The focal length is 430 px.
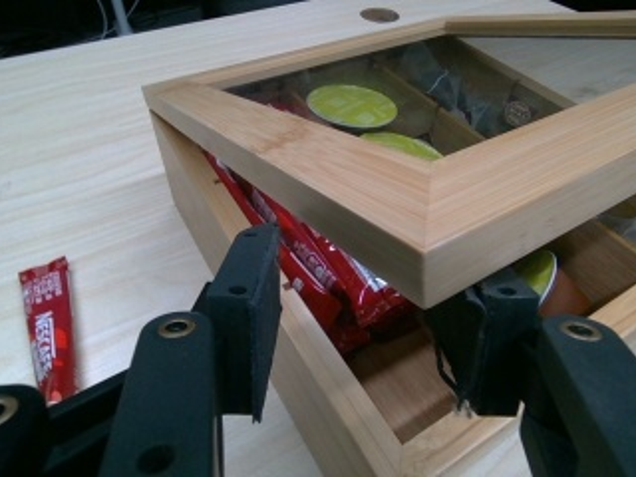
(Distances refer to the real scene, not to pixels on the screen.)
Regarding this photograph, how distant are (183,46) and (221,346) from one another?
47.2 cm

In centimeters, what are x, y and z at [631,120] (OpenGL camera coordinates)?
(7.6, 2.9, -10.4)

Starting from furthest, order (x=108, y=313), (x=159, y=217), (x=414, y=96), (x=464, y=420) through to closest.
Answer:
(x=159, y=217) → (x=414, y=96) → (x=108, y=313) → (x=464, y=420)

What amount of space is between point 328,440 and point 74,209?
0.238 metres

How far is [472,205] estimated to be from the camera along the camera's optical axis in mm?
80

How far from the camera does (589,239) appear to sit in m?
0.197

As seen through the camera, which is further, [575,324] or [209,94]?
[209,94]

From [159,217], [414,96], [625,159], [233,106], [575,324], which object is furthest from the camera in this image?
[159,217]

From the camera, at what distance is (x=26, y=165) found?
0.322 meters

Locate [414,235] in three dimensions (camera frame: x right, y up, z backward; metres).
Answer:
(0.017, 0.001, -0.075)

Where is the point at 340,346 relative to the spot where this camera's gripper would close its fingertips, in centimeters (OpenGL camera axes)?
(0.1, -4.1, -7.9)

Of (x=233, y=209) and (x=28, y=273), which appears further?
(x=28, y=273)

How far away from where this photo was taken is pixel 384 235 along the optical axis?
78 mm

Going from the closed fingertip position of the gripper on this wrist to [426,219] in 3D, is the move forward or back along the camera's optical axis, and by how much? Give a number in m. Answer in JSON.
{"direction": "back", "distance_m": 0.036}

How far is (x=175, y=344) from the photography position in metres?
0.065

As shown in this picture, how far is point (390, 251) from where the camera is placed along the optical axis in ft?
0.258

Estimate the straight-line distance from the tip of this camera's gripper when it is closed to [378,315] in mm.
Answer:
73

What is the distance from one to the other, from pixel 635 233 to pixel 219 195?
0.210 meters

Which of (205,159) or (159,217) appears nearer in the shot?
(205,159)

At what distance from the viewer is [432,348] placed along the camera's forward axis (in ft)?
0.735

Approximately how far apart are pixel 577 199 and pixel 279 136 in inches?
3.34

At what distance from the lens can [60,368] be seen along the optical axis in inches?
7.97

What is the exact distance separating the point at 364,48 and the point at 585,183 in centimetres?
23.5

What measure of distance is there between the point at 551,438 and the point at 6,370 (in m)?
0.246

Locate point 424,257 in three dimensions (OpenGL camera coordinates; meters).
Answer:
(0.018, -0.003, -0.071)

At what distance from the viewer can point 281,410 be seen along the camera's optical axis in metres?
0.207

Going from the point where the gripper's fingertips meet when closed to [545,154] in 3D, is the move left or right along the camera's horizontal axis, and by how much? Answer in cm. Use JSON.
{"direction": "right", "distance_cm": 4.0}
